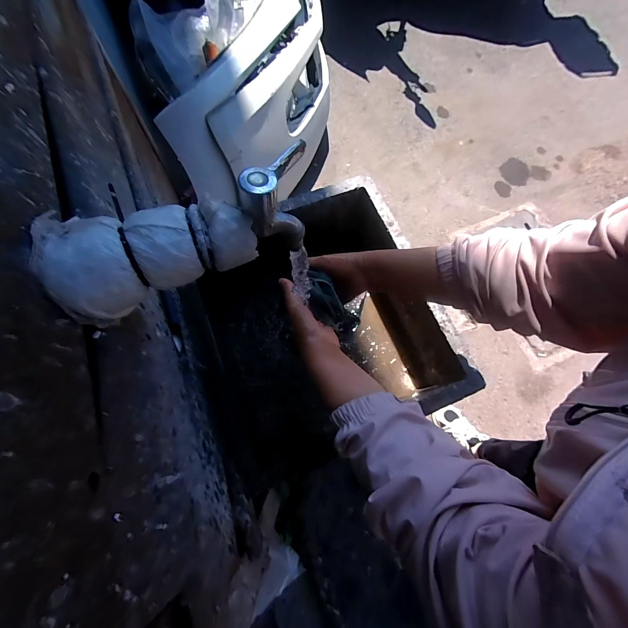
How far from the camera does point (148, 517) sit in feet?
0.724

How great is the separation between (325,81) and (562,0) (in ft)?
5.657

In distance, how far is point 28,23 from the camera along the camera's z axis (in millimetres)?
332

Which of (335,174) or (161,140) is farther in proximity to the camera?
(335,174)

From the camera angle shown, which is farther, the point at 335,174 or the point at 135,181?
the point at 335,174

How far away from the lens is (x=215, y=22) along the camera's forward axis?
1.339 m

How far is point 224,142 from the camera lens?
41.47 inches

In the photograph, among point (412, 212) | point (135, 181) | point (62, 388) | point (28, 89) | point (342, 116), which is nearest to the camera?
point (62, 388)

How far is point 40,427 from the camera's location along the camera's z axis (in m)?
0.161

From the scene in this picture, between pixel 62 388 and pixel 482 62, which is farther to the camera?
pixel 482 62

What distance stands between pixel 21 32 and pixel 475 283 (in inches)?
21.18

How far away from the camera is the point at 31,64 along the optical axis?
0.305 metres

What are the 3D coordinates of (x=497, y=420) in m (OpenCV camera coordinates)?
(0.652, 0.379, 1.102)

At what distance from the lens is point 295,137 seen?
1.166 m

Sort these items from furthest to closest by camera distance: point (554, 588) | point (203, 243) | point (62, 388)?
point (203, 243) → point (62, 388) → point (554, 588)

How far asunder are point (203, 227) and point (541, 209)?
1.618m

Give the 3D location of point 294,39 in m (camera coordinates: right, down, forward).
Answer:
(-0.068, -0.955, 1.079)

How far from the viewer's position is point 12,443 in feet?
0.471

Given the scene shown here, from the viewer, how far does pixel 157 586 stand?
0.207 m

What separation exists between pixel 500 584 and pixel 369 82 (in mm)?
1938

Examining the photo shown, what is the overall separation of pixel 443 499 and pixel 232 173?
1140mm

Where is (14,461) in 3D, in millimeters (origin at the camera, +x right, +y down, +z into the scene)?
(-136, 67, 141)

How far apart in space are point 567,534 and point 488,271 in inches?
11.04
